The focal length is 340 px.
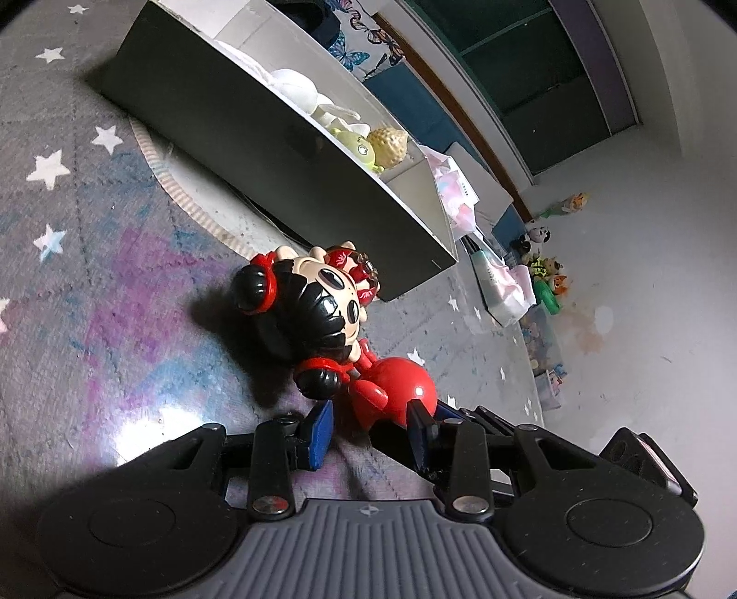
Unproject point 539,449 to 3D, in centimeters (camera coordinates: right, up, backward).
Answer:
(4.6, -3.4, -8.1)

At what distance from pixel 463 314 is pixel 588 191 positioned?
9.049ft

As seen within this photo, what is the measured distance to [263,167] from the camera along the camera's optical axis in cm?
18.1

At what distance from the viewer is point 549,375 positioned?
1.795 m

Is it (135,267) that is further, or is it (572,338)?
(572,338)

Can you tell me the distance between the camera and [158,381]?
0.119m

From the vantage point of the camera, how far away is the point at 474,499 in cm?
6.3

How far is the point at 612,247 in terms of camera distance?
6.561ft

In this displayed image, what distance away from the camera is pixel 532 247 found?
237.3 centimetres

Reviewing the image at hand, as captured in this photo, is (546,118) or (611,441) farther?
(546,118)

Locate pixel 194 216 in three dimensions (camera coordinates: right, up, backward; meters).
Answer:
(-0.097, 0.060, -0.164)

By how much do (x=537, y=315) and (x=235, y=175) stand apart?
2.060 metres

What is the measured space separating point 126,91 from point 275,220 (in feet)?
0.459

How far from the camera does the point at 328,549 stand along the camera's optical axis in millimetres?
49

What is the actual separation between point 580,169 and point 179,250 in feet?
10.837

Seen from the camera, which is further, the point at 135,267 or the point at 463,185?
the point at 463,185

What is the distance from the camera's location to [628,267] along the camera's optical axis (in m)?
1.869

